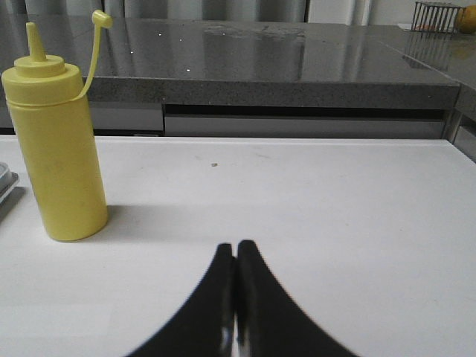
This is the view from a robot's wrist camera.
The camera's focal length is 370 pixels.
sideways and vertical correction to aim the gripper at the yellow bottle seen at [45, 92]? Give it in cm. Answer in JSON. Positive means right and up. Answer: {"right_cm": -15.6, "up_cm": 2.5}
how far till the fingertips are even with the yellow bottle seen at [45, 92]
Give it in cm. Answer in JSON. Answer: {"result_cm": 19.8}
